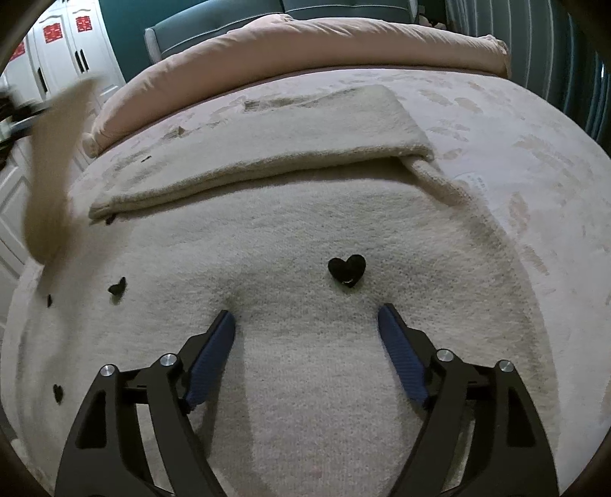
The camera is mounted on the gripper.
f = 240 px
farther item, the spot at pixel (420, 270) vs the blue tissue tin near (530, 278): Blue tissue tin not visible
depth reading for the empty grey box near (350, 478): No empty grey box visible
the spot at pixel (349, 369) observed depth: 8.0 cm
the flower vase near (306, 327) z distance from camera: No flower vase in this image
camera-to-cream knitted sweater near (305, 237) distance: 12.2 cm
